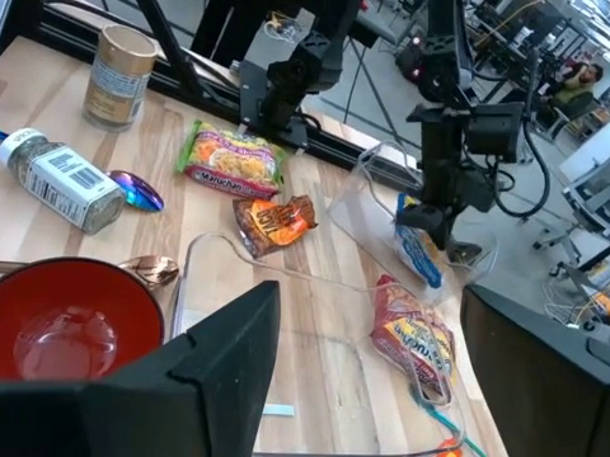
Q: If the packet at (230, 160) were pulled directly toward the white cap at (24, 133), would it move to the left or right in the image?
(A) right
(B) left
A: (B)
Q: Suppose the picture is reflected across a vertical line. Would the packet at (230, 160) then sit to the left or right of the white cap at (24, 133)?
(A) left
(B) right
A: (A)
